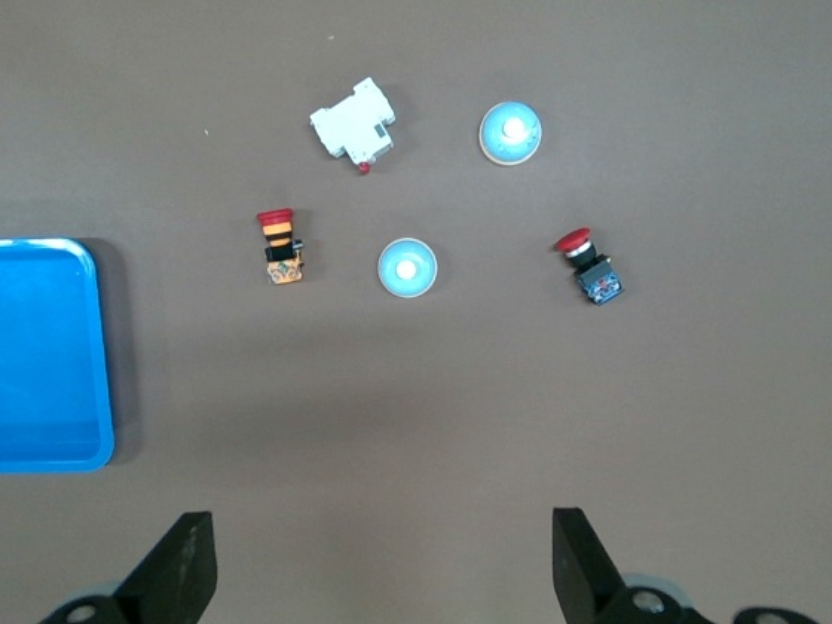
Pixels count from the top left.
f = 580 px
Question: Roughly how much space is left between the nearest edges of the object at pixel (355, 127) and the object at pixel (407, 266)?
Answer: 74 millimeters

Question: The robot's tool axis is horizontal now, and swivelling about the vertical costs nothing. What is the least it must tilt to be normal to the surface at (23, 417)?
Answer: 90°

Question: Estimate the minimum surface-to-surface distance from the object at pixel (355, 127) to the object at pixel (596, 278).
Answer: 197 millimeters

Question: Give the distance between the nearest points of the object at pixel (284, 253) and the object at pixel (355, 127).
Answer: 74 millimeters

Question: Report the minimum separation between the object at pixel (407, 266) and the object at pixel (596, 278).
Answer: 125 millimeters

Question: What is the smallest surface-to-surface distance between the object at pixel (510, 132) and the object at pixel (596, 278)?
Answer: 88 millimeters

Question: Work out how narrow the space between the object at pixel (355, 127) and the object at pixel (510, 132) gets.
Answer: 87 millimeters

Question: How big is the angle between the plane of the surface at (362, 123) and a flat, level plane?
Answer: 1°

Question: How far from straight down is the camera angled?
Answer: 8°

